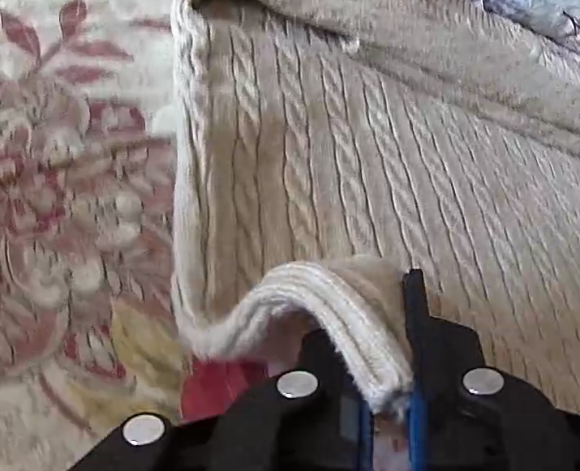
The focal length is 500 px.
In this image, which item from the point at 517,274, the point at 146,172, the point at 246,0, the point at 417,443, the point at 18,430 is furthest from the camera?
the point at 246,0

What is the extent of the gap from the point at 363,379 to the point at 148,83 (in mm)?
175

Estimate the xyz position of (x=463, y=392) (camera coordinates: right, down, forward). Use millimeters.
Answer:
(28, 27, 77)

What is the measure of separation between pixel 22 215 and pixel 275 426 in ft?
0.407

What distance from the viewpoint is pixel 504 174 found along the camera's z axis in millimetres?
274

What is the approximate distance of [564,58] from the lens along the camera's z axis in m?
0.483

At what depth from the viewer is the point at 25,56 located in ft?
0.631

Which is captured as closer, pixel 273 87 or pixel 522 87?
pixel 273 87

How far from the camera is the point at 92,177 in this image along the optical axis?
0.564 ft

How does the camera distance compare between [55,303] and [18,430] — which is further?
[55,303]

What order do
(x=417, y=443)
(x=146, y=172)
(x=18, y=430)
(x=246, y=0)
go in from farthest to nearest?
1. (x=246, y=0)
2. (x=146, y=172)
3. (x=18, y=430)
4. (x=417, y=443)

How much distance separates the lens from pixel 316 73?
250 millimetres

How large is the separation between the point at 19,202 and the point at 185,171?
6.2 cm

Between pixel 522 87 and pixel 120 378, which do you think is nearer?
pixel 120 378

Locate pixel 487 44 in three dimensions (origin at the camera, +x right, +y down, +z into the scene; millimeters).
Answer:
(174, -171, 398)

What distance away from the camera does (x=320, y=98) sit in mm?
240

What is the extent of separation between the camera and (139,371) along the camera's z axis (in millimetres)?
144

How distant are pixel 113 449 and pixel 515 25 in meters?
0.533

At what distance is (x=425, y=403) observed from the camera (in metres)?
0.077

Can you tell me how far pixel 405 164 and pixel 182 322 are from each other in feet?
0.461

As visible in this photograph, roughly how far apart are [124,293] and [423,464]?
0.115 metres

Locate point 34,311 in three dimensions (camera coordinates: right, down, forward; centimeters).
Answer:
(-8.0, 2.5, 13.9)

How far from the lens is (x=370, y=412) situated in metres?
0.082
